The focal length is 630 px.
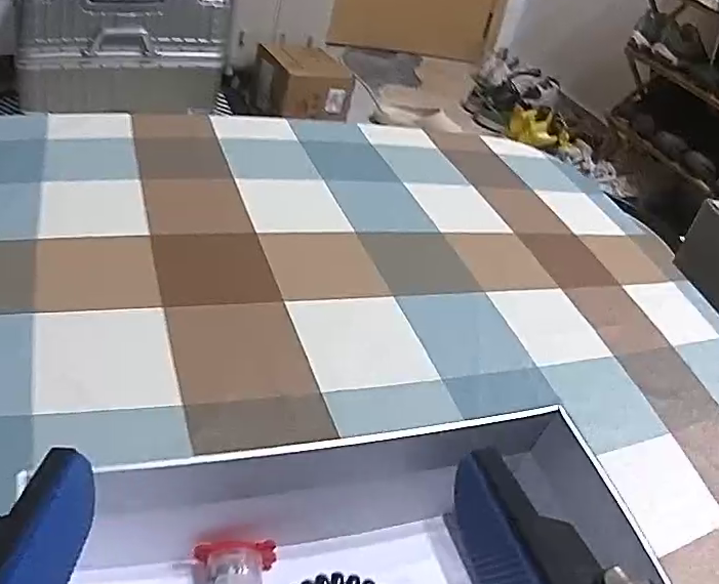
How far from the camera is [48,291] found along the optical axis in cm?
28.7

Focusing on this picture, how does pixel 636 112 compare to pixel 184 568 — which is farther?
pixel 636 112

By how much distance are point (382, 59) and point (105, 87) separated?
1.173m

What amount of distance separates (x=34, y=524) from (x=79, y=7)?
4.377 ft

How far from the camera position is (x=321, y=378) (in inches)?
11.45

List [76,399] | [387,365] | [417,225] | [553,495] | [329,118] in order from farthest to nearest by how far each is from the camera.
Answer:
1. [329,118]
2. [417,225]
3. [387,365]
4. [76,399]
5. [553,495]

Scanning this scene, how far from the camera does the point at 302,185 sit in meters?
0.426

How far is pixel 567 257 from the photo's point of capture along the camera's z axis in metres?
0.443

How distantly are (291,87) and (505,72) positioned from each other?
101.4 cm

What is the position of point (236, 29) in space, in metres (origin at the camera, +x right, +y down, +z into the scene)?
(-0.297, -0.669, 1.485)

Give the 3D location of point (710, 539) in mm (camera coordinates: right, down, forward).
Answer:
(181, 121, 267)

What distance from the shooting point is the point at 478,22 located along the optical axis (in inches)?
91.06

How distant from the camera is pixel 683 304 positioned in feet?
1.438

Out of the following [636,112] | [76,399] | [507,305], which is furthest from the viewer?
[636,112]

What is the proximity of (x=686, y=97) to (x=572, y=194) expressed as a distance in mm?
1323

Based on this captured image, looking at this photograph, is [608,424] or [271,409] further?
[608,424]

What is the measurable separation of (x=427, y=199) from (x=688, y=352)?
21.7cm

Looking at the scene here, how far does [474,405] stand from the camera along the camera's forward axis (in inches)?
11.88

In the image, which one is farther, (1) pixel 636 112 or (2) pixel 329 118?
(1) pixel 636 112

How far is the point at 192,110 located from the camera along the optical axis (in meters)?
1.377

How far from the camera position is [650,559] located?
6.85 inches

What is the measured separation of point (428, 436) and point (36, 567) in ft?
0.450

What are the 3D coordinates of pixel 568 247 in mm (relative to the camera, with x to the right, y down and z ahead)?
(158, -33, 458)
